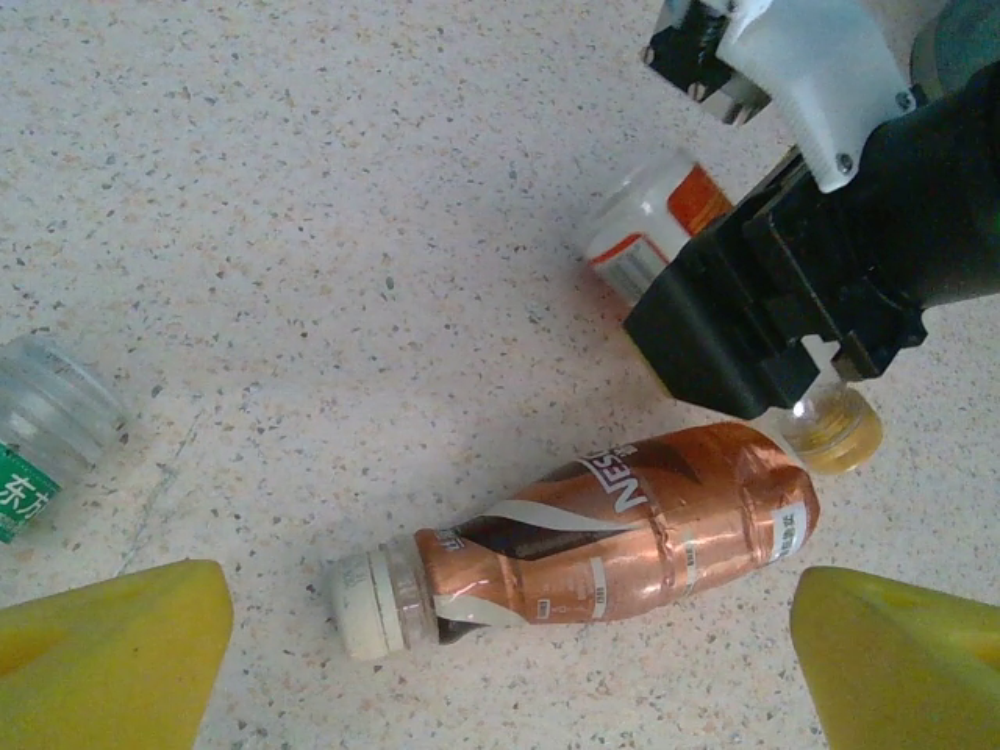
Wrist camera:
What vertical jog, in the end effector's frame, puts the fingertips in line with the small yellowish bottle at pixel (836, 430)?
Shift 0.069 meters down.
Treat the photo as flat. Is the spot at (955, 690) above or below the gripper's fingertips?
In the photo, the spot at (955, 690) is below the gripper's fingertips.
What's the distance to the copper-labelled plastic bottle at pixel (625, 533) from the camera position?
Approximately 0.195 meters.
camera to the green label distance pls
Roughly 0.160 meters from the viewpoint.
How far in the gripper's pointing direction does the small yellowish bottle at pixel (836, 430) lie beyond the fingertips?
Roughly 0.159 meters.
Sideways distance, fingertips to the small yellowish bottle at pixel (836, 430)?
Best guess: 0.143 meters right.
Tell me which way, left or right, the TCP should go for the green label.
Left!
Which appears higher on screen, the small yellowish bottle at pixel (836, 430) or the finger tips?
In the image, the small yellowish bottle at pixel (836, 430) appears higher than the finger tips.
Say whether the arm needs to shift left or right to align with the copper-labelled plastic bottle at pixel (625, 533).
I'm going with right.
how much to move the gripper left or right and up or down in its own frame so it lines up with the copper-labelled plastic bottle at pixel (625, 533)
Go 0.038 meters right and 0.061 meters down.
